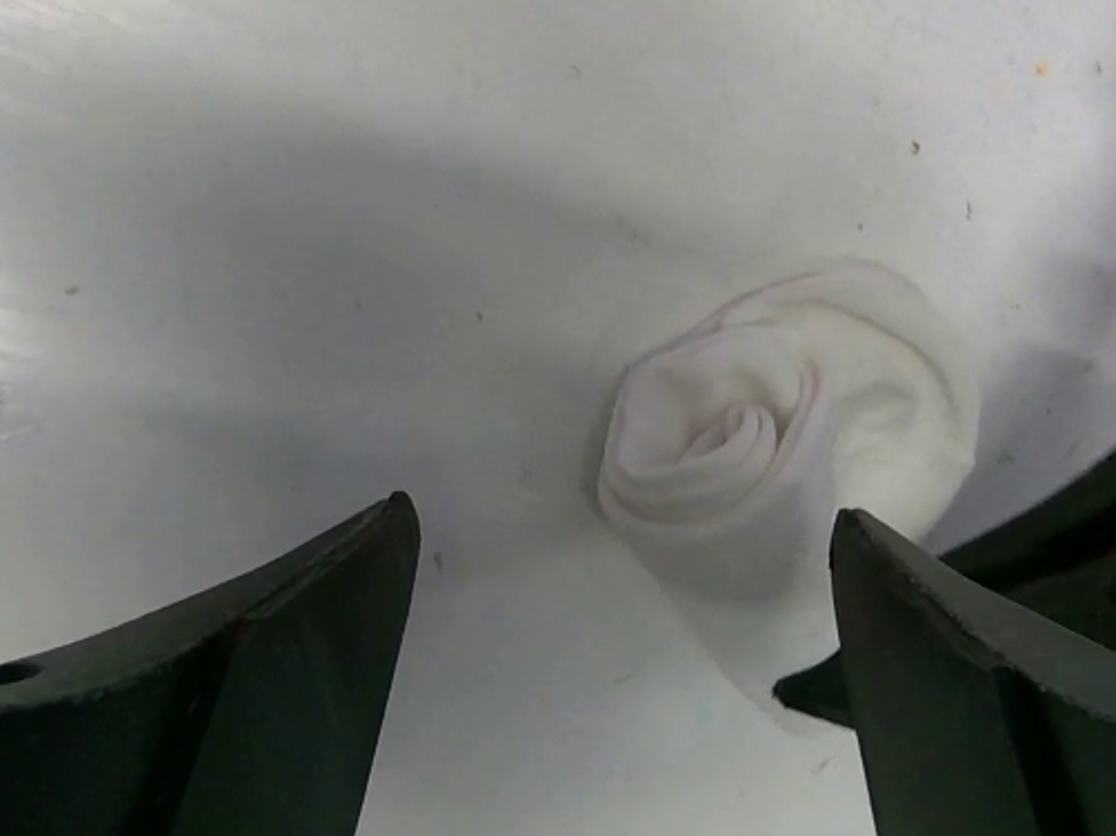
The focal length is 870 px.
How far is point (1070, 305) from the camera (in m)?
0.251
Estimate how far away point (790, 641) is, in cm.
22.0
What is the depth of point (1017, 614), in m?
0.097
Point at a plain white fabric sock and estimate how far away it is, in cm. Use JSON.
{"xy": [821, 394], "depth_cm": 19.2}
